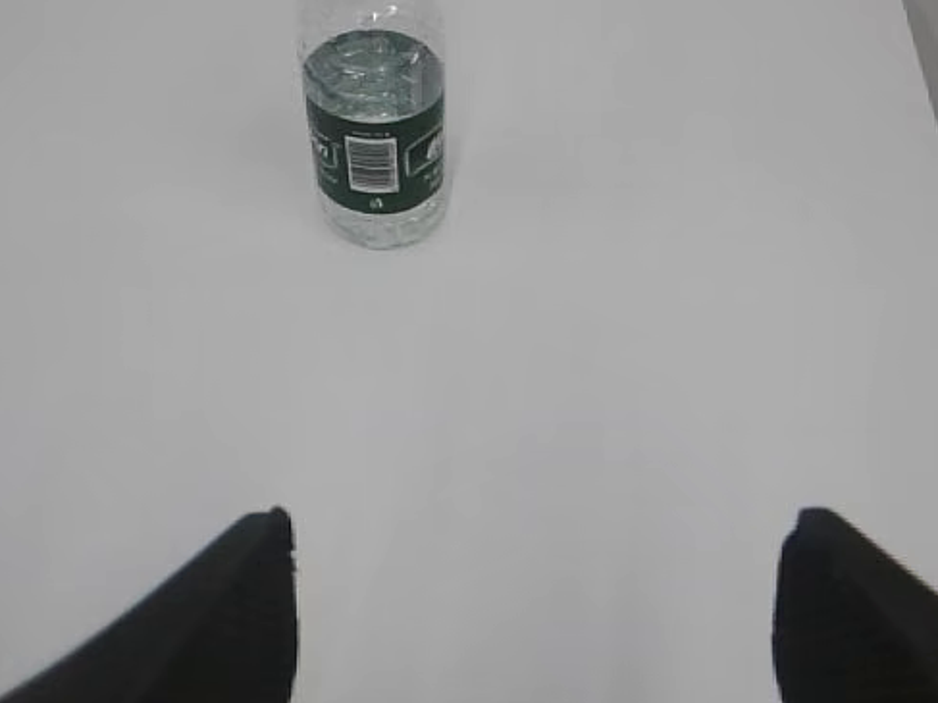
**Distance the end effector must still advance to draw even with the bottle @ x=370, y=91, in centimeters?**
Approx. 28.7 cm.

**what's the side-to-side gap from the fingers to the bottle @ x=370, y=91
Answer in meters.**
0.059 m left.

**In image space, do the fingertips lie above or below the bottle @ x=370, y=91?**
Below.

